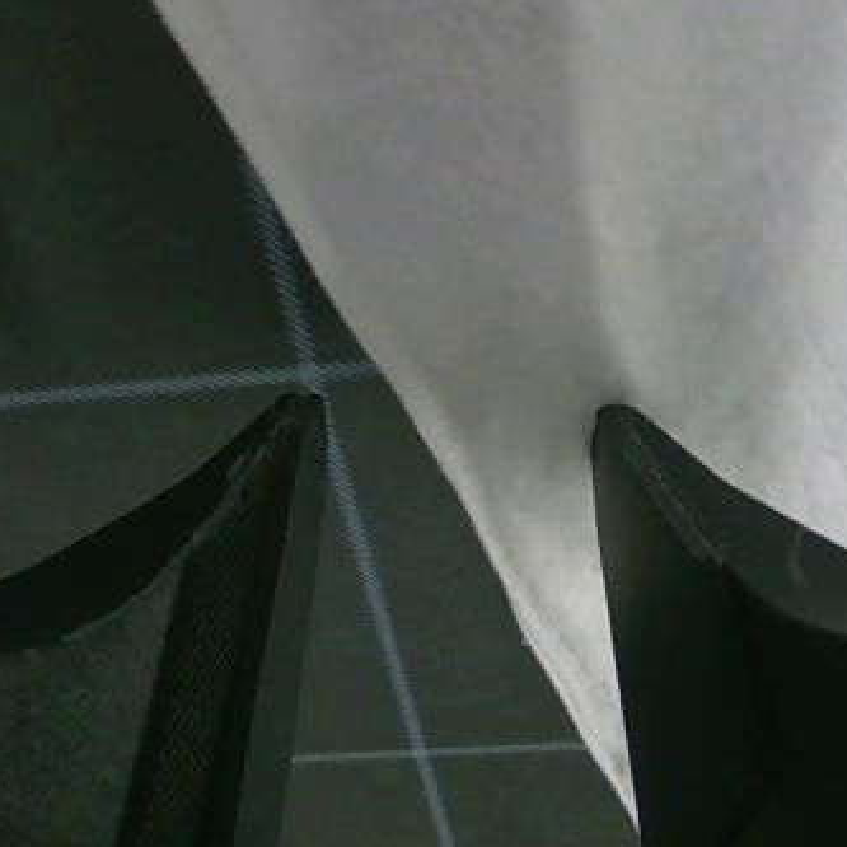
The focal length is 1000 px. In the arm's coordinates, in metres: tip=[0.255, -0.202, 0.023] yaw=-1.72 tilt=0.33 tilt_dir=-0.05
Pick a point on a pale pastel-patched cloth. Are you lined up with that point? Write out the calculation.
Pale pastel-patched cloth: pixel (787, 75)
Spot straight below the gripper: (459, 410)
Offset right in the image ≈ 0.039 m
Offset up in the image ≈ 0.055 m
Image right, in the arm's axes = (cos(yaw), sin(yaw)) = (cos(-1.72), sin(-1.72)) = (-0.149, -0.989)
Image up, in the arm's axes = (-sin(yaw), cos(yaw)) = (0.989, -0.149)
Move = offset right × image right + offset up × image up = 0.039 × (-0.149, -0.989) + 0.055 × (0.989, -0.149) = (0.049, -0.047) m
Goal = tip + move = (0.255, -0.202) + (0.049, -0.047) = (0.304, -0.249) m
Length of the move = √(0.049² + (-0.047)²) = 0.068 m
Lined up (within 0.02 m)? 0.068 ≥ 0.02, so no
